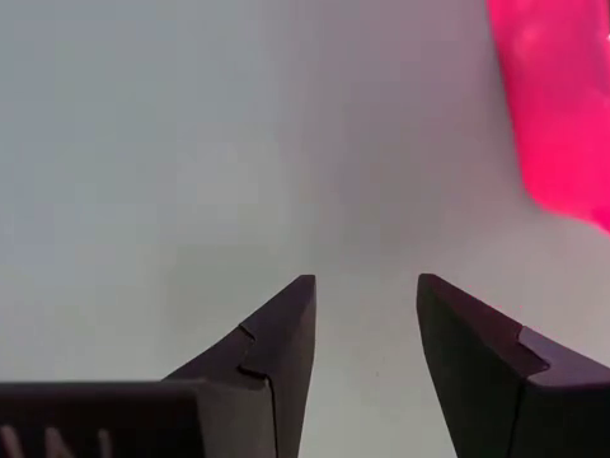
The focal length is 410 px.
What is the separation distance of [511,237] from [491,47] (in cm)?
8.5

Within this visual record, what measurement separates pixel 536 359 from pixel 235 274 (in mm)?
134

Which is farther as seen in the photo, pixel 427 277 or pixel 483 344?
pixel 427 277

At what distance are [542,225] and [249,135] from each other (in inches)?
5.40

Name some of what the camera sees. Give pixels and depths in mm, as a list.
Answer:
- pink tray [594,153]: 123 mm

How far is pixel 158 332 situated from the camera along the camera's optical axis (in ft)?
0.588

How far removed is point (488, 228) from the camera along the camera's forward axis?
7.11 inches

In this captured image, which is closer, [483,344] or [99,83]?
[483,344]

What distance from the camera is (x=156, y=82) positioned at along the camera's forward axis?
6.73 inches

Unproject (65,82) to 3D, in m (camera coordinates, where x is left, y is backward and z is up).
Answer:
(0.094, -0.170, 0.058)

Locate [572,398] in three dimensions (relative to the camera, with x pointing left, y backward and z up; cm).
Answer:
(-3.3, -4.8, -2.1)

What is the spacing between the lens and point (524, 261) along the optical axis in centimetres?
18.2

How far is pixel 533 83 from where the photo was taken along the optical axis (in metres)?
0.149

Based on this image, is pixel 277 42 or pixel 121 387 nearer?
pixel 121 387

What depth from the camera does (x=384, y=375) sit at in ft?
0.605

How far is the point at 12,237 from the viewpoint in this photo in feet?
0.572

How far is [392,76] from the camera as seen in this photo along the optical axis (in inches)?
6.85

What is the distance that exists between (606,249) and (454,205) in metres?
0.078
